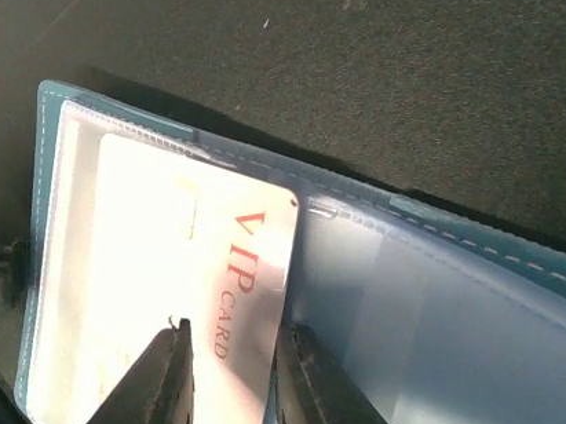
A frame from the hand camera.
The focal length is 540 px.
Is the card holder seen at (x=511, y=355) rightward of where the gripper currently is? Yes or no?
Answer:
Yes
